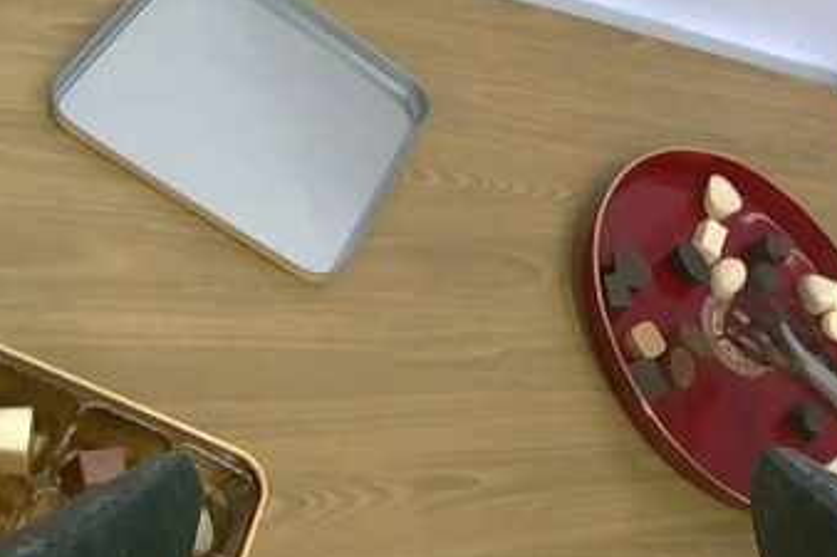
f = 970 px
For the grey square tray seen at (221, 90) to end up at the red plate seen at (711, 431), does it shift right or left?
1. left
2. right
2
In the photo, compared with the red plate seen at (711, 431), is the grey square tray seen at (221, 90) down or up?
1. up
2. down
1
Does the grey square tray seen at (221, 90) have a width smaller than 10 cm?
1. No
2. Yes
1
